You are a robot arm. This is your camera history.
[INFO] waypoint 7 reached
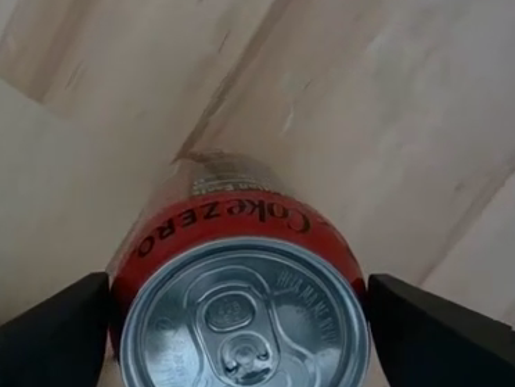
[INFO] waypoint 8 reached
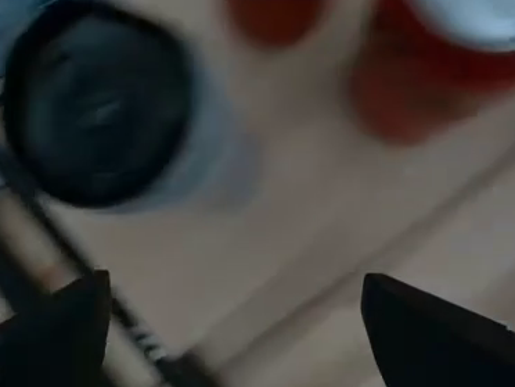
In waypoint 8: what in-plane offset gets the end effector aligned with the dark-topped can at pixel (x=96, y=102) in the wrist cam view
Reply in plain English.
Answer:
Adjust 3.8 centimetres to the left and 4.5 centimetres up.
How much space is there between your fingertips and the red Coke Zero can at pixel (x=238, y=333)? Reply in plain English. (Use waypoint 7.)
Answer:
1.2 centimetres from the fingertips.
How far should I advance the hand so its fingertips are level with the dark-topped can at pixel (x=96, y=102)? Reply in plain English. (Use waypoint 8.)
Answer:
1.6 centimetres in the pointing direction.
